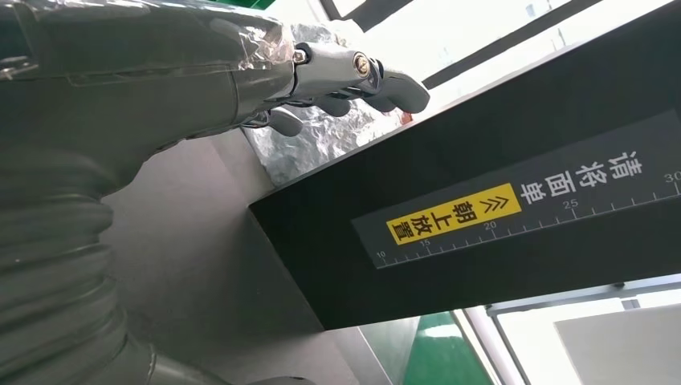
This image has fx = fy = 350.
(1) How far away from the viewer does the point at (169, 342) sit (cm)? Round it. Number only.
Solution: 23
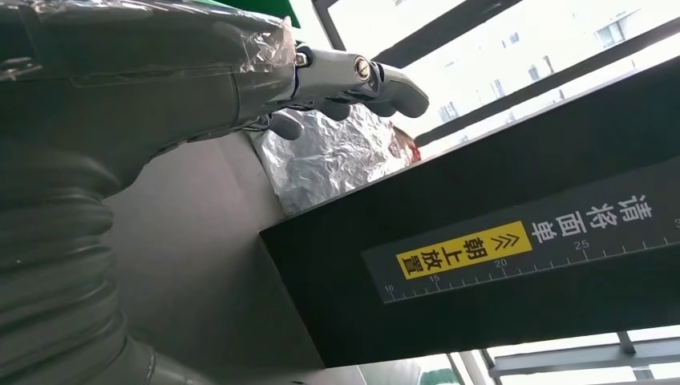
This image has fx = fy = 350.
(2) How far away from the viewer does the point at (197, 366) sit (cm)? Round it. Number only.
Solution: 24
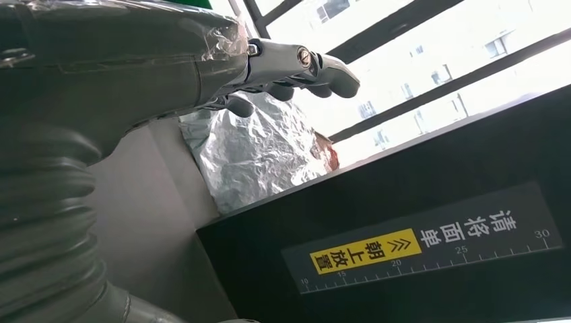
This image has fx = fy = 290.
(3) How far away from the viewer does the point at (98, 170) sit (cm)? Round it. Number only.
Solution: 26
